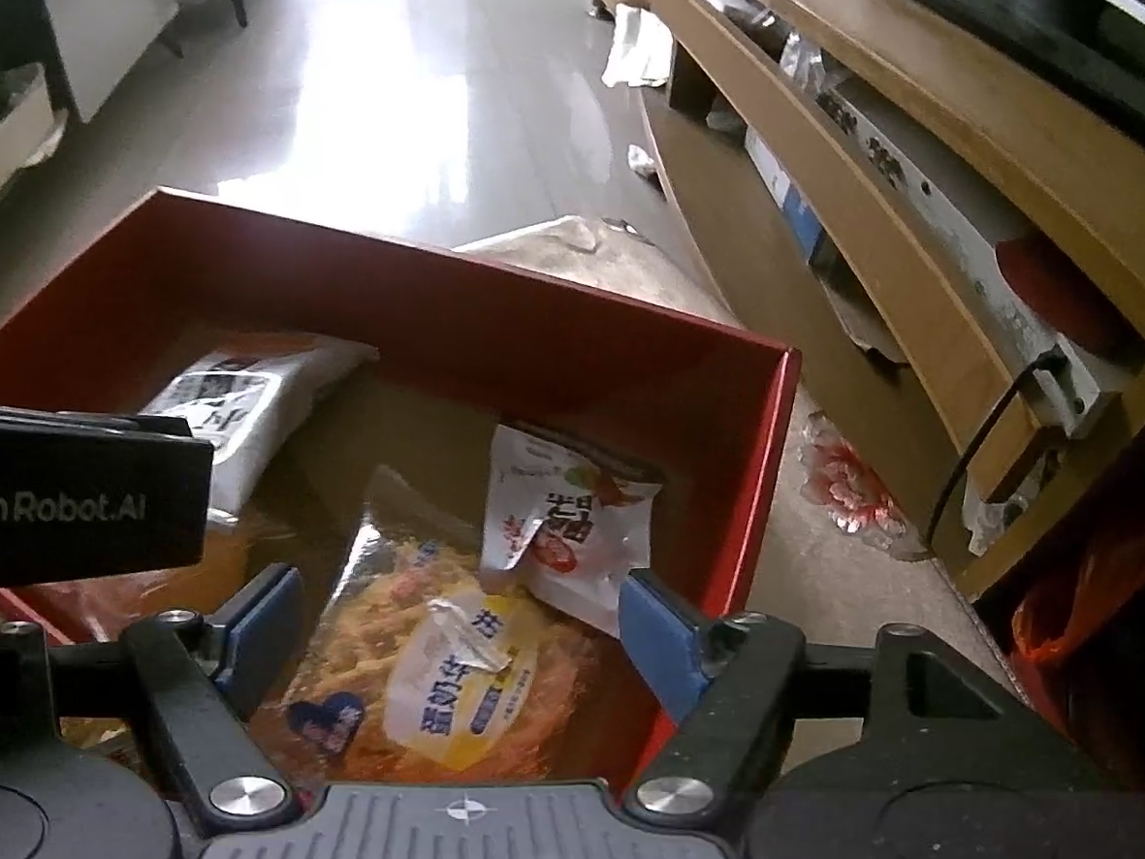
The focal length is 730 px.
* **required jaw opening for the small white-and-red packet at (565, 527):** 0.06 m
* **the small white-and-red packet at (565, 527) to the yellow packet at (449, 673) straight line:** 0.06 m
